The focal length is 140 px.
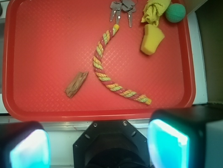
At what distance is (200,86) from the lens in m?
0.318

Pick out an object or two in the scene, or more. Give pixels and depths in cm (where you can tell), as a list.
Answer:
- silver keys (122, 8): 29.6 cm
- twisty rope (98, 65)
- yellow sponge (151, 39): 27.3 cm
- green ball (176, 12): 27.9 cm
- yellow cloth (156, 6): 26.9 cm
- big red tray (49, 42): 28.2 cm

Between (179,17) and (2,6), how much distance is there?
0.401 metres

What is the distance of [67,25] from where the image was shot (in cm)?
28.9

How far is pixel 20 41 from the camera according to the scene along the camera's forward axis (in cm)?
27.4

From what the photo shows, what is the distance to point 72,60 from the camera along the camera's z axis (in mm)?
285

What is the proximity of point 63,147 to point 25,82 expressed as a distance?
0.521 ft

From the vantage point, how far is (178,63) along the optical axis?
30.9cm

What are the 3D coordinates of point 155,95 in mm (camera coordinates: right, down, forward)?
(93, 24, 297)

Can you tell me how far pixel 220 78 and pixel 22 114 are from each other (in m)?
0.416

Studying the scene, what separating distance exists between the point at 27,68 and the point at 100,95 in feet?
0.540

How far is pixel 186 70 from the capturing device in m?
0.301

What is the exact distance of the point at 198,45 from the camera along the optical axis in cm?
32.3

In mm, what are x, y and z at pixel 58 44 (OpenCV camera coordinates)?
(-113, -85, 284)

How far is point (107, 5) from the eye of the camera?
302 millimetres
